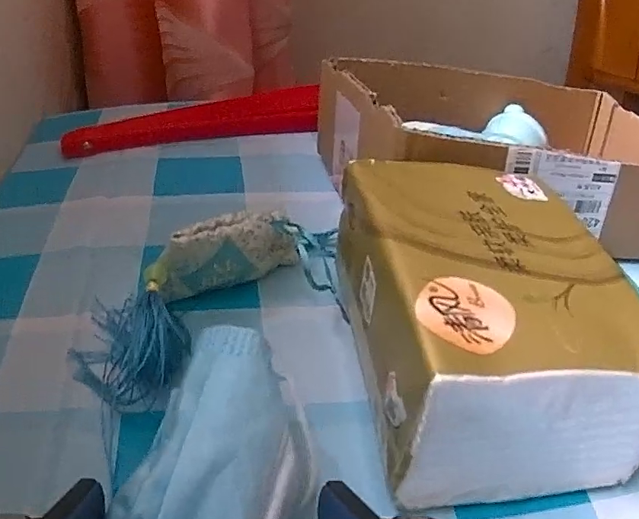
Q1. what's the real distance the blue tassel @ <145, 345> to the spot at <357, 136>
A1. approx. 6.5 in

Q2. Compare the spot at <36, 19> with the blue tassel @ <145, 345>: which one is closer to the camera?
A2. the blue tassel @ <145, 345>

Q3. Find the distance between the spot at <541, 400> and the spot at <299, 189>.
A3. approx. 9.1 in

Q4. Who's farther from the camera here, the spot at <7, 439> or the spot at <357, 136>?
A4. the spot at <357, 136>

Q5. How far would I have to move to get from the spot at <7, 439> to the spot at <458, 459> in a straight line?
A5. approx. 6.0 in

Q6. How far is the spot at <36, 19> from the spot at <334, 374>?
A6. approx. 16.4 in

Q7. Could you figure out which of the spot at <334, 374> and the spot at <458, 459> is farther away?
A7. the spot at <334, 374>

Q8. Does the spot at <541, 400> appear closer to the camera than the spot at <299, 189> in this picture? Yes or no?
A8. yes

